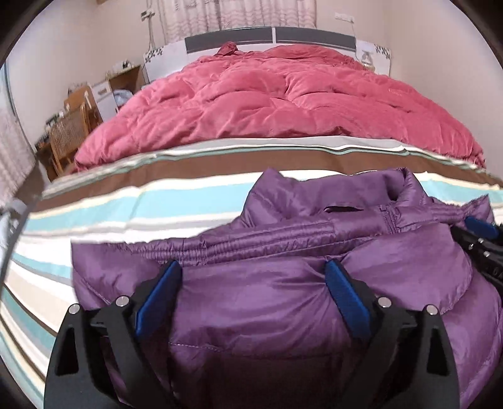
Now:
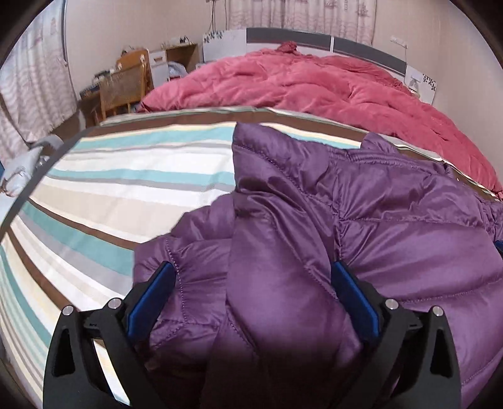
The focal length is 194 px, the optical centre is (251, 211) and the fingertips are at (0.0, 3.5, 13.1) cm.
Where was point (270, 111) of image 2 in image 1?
[167, 156]
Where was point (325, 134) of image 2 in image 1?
[221, 176]
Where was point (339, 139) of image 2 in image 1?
[237, 179]
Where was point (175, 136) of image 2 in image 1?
[84, 216]
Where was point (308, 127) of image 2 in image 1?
[202, 171]
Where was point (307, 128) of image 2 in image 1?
[200, 173]
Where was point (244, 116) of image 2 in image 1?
[139, 174]
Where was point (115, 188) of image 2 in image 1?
[51, 285]
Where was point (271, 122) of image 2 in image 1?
[160, 179]
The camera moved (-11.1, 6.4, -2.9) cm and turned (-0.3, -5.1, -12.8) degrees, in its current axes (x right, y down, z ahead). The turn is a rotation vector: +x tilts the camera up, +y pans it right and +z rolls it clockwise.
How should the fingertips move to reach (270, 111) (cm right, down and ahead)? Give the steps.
Same point in image 1: (167, 156)
Lens distortion: too large to triangulate
Depth ≈ 29.7 cm
Right of the camera ≈ 3.2 cm
Down from the camera ≈ -16.9 cm
From the fingertips = (right, down, depth) - fingertips = (3.2, -16.9, 29.7) - (0.0, 3.5, 13.1) = (3.2, -20.4, 16.6) cm
Would closing now pinch that exact spot? no
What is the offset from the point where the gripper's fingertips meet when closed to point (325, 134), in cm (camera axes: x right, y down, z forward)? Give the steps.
Same point in image 1: (221, 176)
Lens distortion: too large to triangulate
Depth ≈ 25.2 cm
Right of the camera ≈ 10.7 cm
Down from the camera ≈ -11.2 cm
From the fingertips = (right, down, depth) - fingertips = (10.7, -11.2, 25.2) - (0.0, 3.5, 13.1) = (10.7, -14.7, 12.1) cm
Would closing now pinch that exact spot? no
